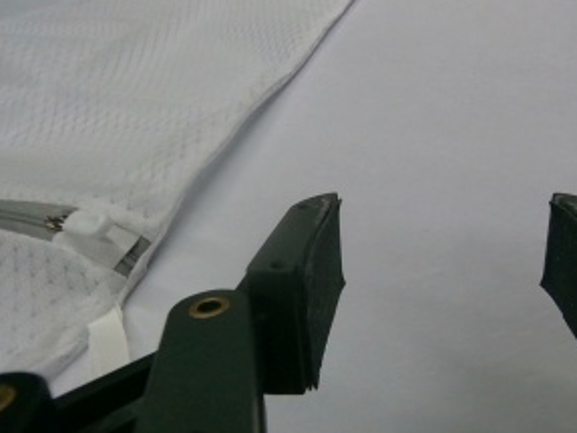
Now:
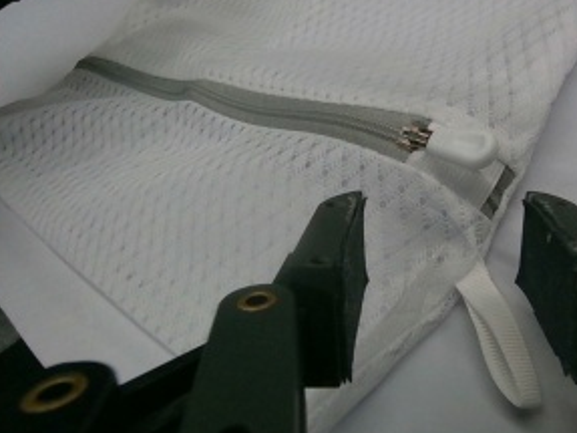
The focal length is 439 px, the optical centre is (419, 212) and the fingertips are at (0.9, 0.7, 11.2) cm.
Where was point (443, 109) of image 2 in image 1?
[89, 200]
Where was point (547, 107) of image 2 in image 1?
[181, 194]
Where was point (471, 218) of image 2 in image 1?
[104, 275]
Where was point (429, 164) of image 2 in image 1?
[69, 240]
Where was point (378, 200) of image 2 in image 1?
[28, 272]
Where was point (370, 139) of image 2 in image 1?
[25, 227]
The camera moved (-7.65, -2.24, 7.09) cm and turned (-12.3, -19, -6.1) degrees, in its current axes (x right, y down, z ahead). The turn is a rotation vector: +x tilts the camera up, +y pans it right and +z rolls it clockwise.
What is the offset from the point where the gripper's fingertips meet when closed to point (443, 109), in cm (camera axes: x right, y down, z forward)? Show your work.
Match in image 1: (89, 200)
Lens distortion: small
Corrected for the turn = (89, 200) rotated by (12.3, 19, 6.1) degrees = (277, 89)
Disparity in x = 277 - 443 = -166 px
Pixels from centre = 277 - 419 = -142 px
Depth = (focal length * move right - pixels from centre * move ahead) / disparity = (439 * (-7.65) - (-142) * 7.09) / (-166) = (-3358.35 - (-1006.78)) / (-166) = -2351.57 / (-166) = 14.2 cm
Right of the camera = (x - centre x) * depth / focal length = (443 - 419) * 14.2 / 439 = 0.8 cm
Down from the camera = (y - centre y) * depth / focal length = (109 - 212) * 14.2 / 439 = -3.3 cm
Offset = (right, down, depth) - fingertips = (0.8, -3.3, 14.2) - (0.9, 0.7, 11.2) = (-0.1, -4.0, 3.0) cm
If I closed now, would that point be between the fingertips? no
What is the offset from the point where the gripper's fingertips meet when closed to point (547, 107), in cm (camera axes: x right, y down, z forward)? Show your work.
Match in image 1: (181, 194)
Lens distortion: small
Corrected for the turn = (181, 194) rotated by (12.3, 19, 6.1) degrees = (349, 88)
Disparity in x = 349 - 547 = -198 px
Pixels from centre = 349 - 419 = -70 px
Depth = (focal length * move right - pixels from centre * move ahead) / disparity = (439 * (-7.65) - (-70) * 7.09) / (-198) = (-3358.35 - (-496.3)) / (-198) = -2862.05 / (-198) = 14.5 cm
Right of the camera = (x - centre x) * depth / focal length = (547 - 419) * 14.5 / 439 = 4.2 cm
Down from the camera = (y - centre y) * depth / focal length = (107 - 212) * 14.5 / 439 = -3.5 cm
Offset = (right, down, depth) - fingertips = (4.2, -3.5, 14.5) - (0.9, 0.7, 11.2) = (3.3, -4.2, 3.3) cm
If I closed now, would that point be between the fingertips? no
